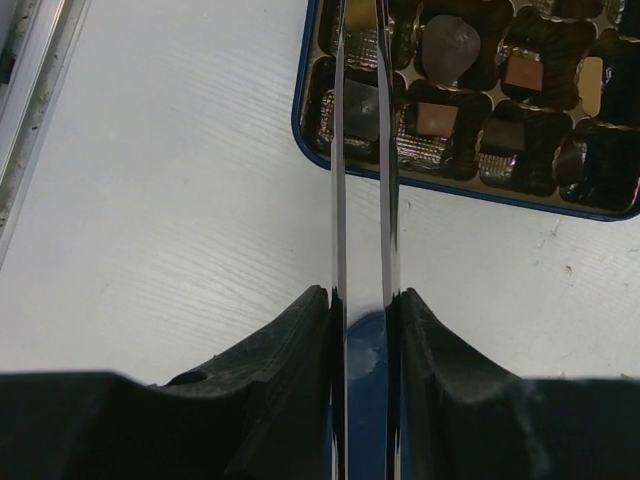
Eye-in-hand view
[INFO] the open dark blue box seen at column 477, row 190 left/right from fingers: Right 52 mm.
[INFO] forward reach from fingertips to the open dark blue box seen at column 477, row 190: 72 mm.
